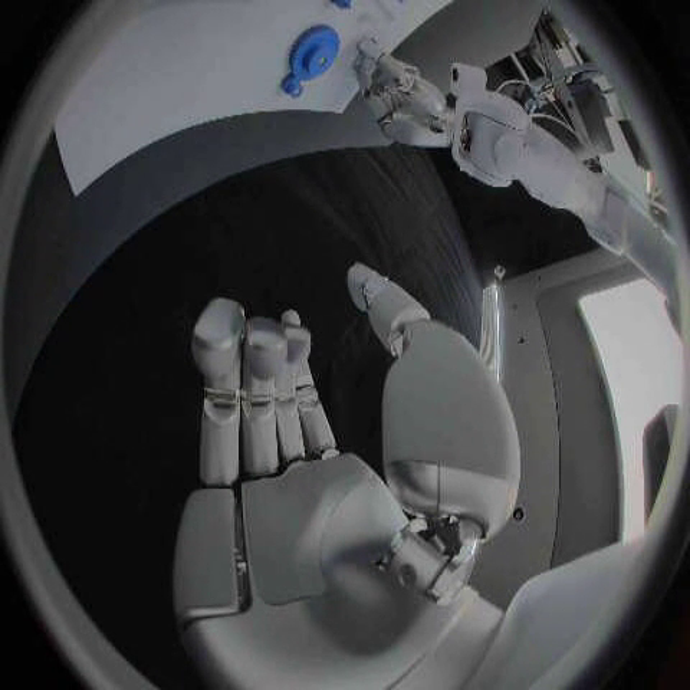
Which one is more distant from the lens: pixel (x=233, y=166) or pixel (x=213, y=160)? Pixel (x=233, y=166)
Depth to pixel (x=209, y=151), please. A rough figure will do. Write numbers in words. Seventeen centimetres
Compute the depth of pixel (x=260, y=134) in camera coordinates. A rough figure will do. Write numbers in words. Twenty-one centimetres
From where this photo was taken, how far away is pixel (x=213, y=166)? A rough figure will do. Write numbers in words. Nineteen centimetres
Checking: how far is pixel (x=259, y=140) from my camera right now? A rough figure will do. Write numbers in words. Twenty-two centimetres
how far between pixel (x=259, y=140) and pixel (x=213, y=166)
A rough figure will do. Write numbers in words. Eight centimetres
